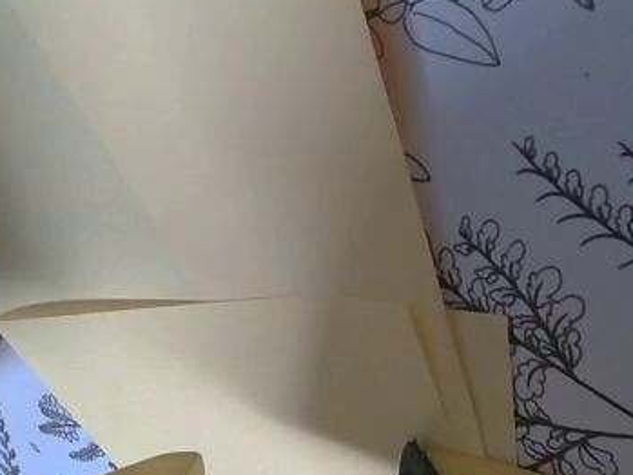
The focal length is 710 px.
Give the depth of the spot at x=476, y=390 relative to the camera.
0.086 metres
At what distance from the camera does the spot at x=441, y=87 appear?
0.079 metres
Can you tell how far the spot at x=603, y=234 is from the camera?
0.073 metres
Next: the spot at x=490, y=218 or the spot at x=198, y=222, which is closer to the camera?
The spot at x=490, y=218
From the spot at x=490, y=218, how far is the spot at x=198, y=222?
0.045 metres
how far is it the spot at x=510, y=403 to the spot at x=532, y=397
0.003 metres
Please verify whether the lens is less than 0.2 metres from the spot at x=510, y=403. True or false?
True
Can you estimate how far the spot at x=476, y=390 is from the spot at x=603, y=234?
0.025 metres
